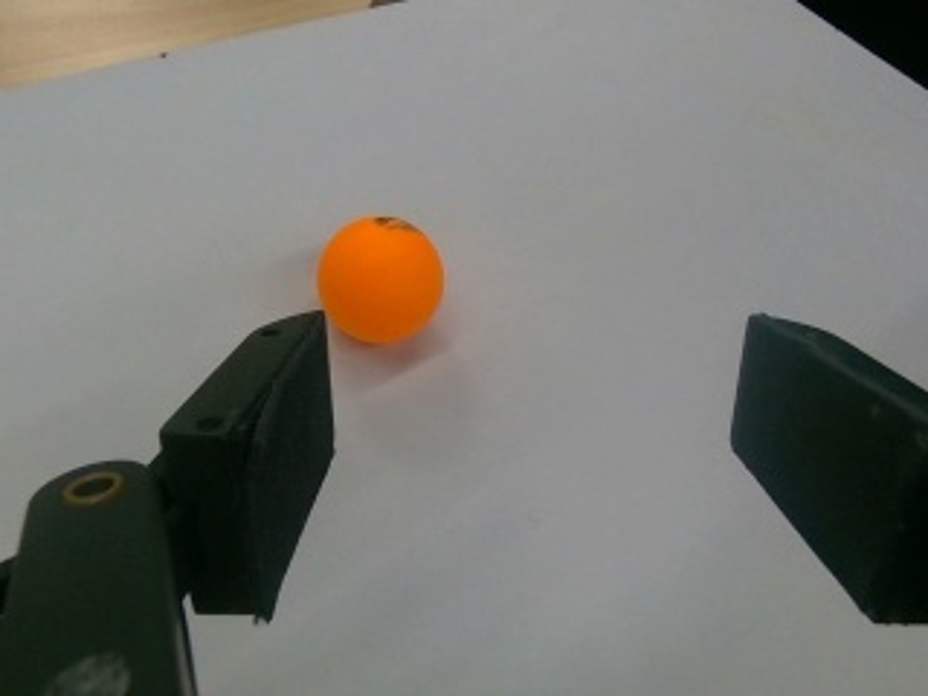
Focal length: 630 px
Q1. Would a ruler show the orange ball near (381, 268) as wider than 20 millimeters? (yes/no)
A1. Yes

